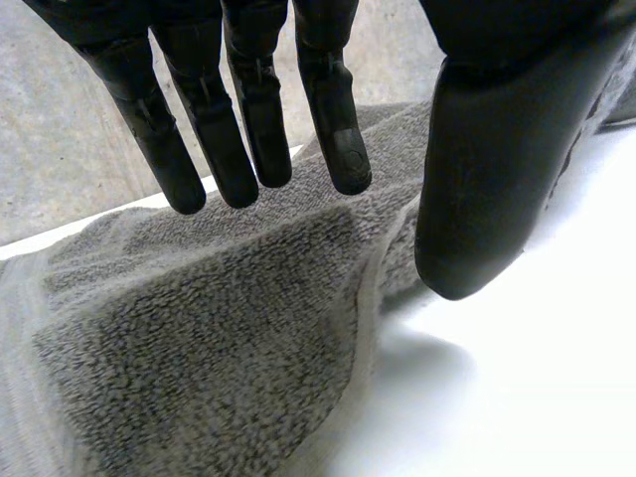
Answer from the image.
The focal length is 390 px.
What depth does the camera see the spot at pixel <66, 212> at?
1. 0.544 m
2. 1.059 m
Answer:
1. 0.544 m
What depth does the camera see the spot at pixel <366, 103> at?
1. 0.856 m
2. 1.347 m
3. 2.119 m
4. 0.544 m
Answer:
1. 0.856 m
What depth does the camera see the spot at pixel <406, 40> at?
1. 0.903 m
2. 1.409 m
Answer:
1. 0.903 m
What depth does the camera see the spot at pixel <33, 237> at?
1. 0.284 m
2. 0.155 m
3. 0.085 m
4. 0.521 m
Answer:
4. 0.521 m
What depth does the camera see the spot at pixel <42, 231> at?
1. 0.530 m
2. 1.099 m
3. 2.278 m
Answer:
1. 0.530 m
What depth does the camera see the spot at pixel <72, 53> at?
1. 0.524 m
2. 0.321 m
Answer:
1. 0.524 m
